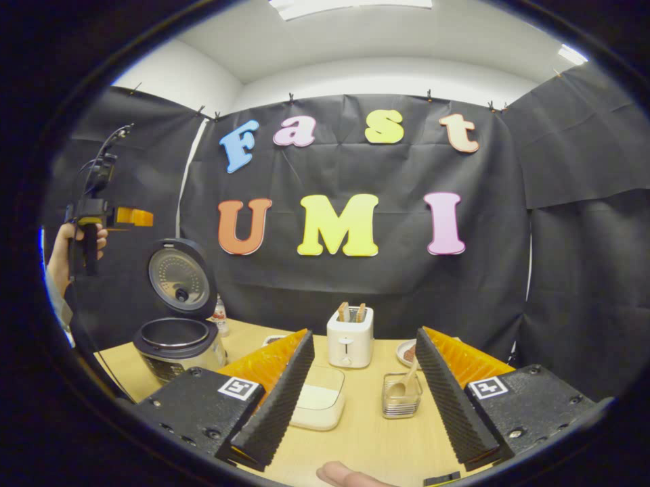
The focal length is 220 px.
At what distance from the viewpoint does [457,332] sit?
30.34 inches

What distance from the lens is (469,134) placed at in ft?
2.73

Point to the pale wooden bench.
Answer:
(365, 433)

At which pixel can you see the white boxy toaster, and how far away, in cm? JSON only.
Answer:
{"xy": [349, 341], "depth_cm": 55.2}

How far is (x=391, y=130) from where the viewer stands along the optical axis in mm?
951

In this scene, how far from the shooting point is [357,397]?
413mm

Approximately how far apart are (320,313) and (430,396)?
63.6cm

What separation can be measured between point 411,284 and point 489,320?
0.46 m

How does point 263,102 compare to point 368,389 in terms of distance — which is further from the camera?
point 263,102

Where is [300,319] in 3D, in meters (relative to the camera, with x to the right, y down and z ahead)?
(-0.125, 0.398, 0.949)

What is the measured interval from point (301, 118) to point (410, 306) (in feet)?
4.11

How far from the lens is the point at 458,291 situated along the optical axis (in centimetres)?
78.8

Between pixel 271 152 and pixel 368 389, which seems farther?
pixel 271 152

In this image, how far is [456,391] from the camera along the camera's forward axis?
5.7cm

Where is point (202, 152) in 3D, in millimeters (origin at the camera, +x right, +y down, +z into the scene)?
(-793, -631, 1084)

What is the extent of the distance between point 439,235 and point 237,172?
1.07 metres

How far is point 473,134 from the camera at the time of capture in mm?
824

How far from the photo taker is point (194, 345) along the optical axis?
37.5cm

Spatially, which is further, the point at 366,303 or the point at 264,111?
the point at 264,111
